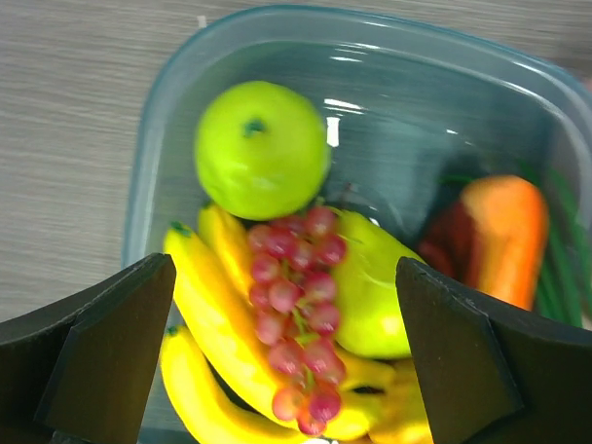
Compute the depth of the yellow-green fruit at pixel (374,295) in camera coordinates.
1) 21.4 cm 2) 10.7 cm 3) 30.2 cm 4) 15.1 cm
Answer:
1) 21.4 cm
Which is more close to camera, pixel (81,104) or the shiny green apple at pixel (261,149)?
1) the shiny green apple at pixel (261,149) 2) pixel (81,104)
Answer:
1) the shiny green apple at pixel (261,149)
depth from camera for the teal tub at pixel (156,110)
1) 19.3 cm 2) 10.9 cm
Answer:
1) 19.3 cm
Depth check: is pixel (321,311) in front of pixel (43,170) from the camera's point of view?
1) No 2) Yes
Answer:
2) Yes
How far off is pixel (144,80) from whoever took this picture?
1) 7.5 cm 2) 25.9 cm 3) 13.9 cm 4) 4.0 cm
Answer:
2) 25.9 cm
Need depth of pixel (241,240) from the camera.
1) 2.4 cm 2) 5.3 cm 3) 24.7 cm 4) 11.4 cm
Answer:
3) 24.7 cm
